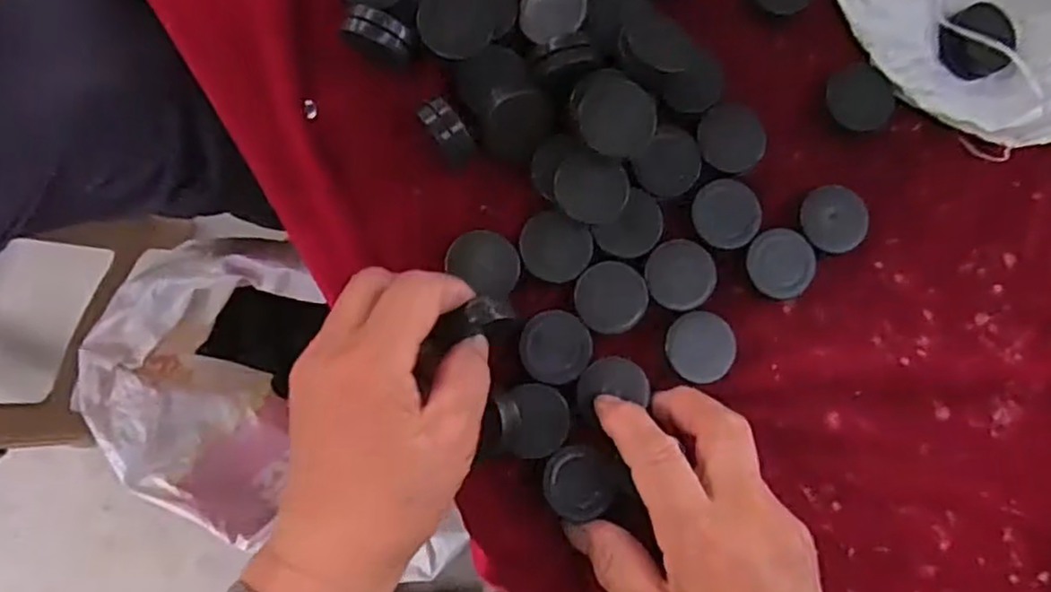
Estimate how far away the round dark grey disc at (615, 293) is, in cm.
32.3
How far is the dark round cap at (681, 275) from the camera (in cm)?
32.7
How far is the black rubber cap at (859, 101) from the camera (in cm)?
34.1
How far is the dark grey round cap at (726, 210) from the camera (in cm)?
33.0
